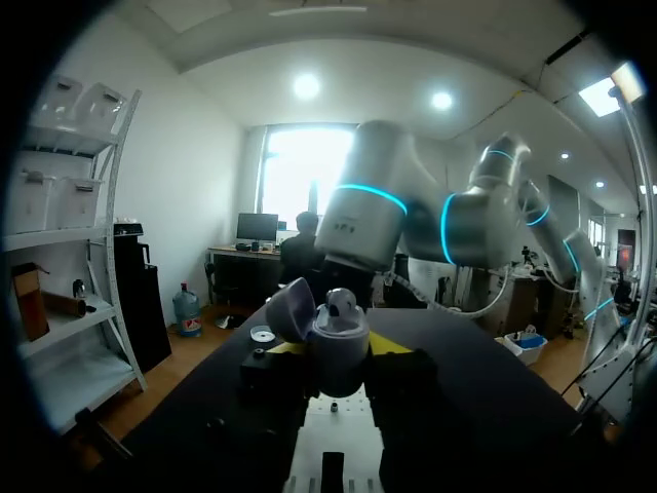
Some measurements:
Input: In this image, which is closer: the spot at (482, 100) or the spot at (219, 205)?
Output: the spot at (482, 100)
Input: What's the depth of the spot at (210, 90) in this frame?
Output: 152 cm
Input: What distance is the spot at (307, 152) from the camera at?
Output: 272 cm
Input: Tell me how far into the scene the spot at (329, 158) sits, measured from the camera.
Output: 271 cm
